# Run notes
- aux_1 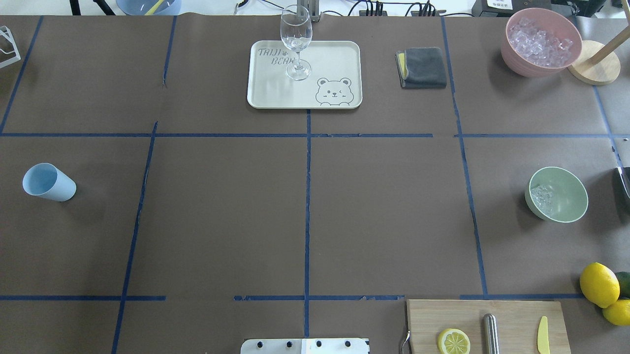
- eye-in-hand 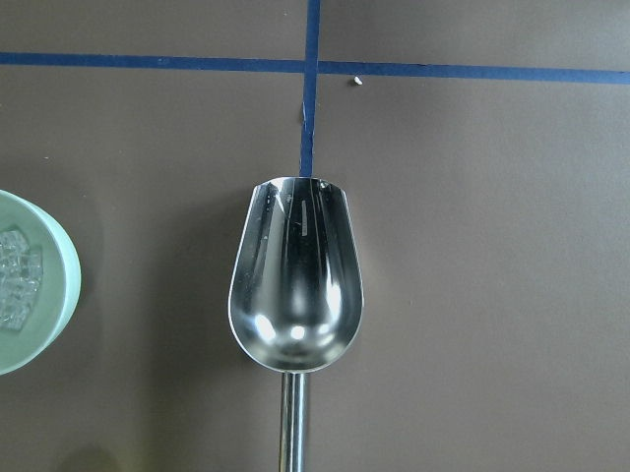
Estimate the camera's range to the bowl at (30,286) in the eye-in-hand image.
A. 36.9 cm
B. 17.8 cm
A
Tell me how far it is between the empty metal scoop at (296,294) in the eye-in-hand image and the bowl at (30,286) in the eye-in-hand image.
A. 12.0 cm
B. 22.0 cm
B
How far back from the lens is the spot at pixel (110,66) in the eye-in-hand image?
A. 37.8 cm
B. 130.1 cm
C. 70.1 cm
A
